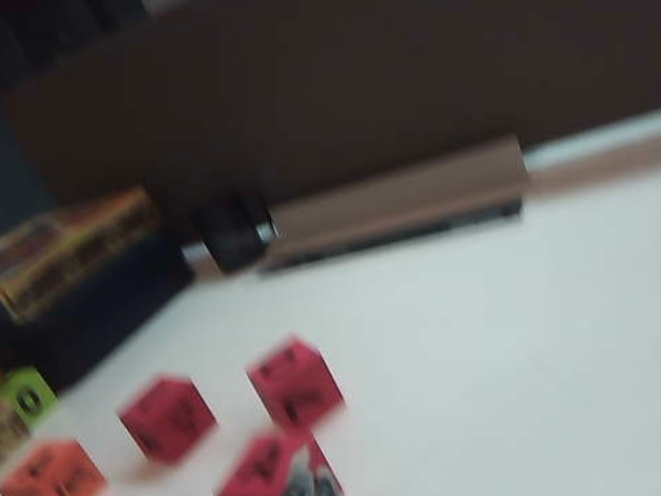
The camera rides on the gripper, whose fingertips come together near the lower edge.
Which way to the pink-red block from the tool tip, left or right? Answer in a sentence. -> For the pink-red block, it's left.
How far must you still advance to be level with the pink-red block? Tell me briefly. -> 19.1 centimetres from the fingertips.
